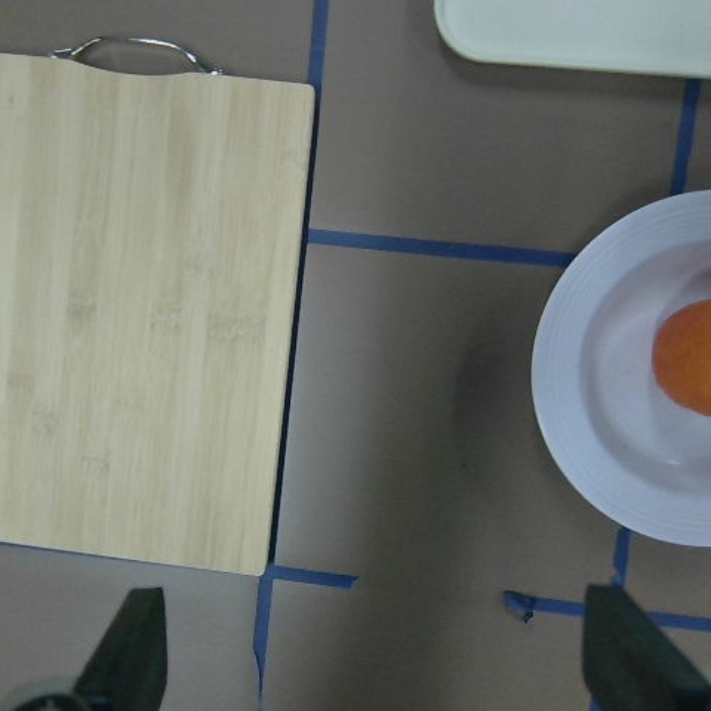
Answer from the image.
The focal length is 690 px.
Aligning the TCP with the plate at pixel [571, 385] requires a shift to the right.
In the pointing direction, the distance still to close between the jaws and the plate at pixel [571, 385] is 11.0 inches.
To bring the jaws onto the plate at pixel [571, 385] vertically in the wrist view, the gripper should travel 0.3 inches up.
